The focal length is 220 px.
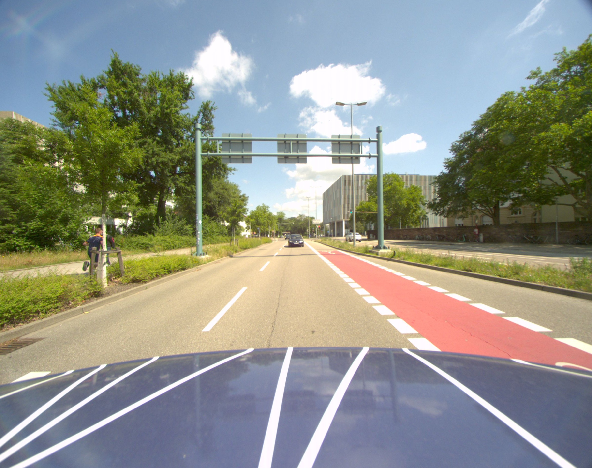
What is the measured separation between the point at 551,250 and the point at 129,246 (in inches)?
1279

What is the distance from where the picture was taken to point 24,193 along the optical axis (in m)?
12.6

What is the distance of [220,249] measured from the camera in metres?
14.8

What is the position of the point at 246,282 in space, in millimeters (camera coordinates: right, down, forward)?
(-1745, 1701, 7757)

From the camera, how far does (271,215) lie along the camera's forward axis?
79680 mm

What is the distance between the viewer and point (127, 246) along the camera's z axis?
1667cm

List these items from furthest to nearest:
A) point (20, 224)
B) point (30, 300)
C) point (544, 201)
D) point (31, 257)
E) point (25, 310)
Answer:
point (544, 201), point (20, 224), point (31, 257), point (30, 300), point (25, 310)

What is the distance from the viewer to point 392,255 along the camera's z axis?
38.6 feet

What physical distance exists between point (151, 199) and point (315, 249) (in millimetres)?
20007

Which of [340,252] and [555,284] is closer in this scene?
[555,284]

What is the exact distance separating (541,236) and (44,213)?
41223mm

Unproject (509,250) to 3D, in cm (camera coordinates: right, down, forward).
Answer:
(1924, 148, 2077)

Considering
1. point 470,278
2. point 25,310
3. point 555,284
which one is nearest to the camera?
point 25,310

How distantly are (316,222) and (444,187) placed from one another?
86.4 feet

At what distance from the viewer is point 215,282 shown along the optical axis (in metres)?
7.96

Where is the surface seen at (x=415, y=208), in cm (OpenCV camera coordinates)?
(2651, -563, 5066)

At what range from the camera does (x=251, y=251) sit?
21.2 meters

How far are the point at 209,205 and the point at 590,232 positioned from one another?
139ft

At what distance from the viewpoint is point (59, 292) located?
463 cm

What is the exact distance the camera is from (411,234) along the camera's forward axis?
43643mm

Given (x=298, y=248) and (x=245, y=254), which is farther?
(x=298, y=248)

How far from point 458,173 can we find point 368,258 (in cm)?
2918

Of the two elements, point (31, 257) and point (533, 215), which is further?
point (533, 215)
